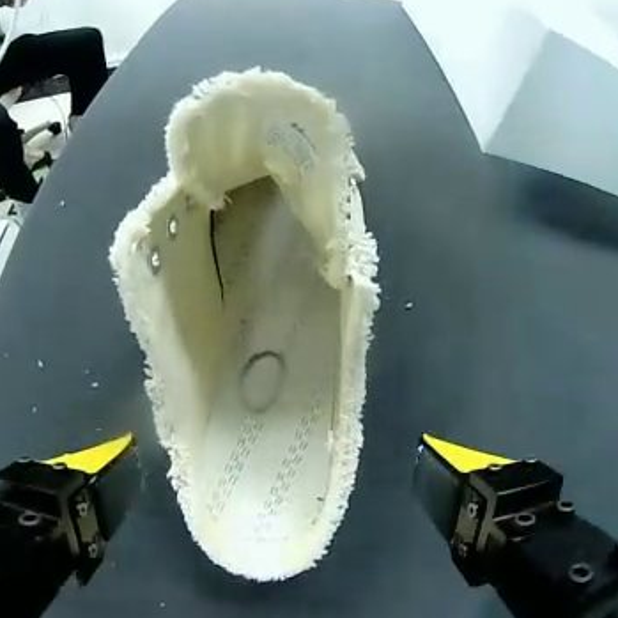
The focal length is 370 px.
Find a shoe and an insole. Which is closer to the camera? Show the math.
Shoe: pixel (247, 255), depth ~ 21.3 cm
Insole: pixel (262, 463), depth ~ 16.9 cm
Comparison: 16.9 < 21.3
Closer: insole
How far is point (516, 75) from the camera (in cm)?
20.5
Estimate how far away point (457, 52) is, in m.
0.290
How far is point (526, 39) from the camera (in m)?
0.176
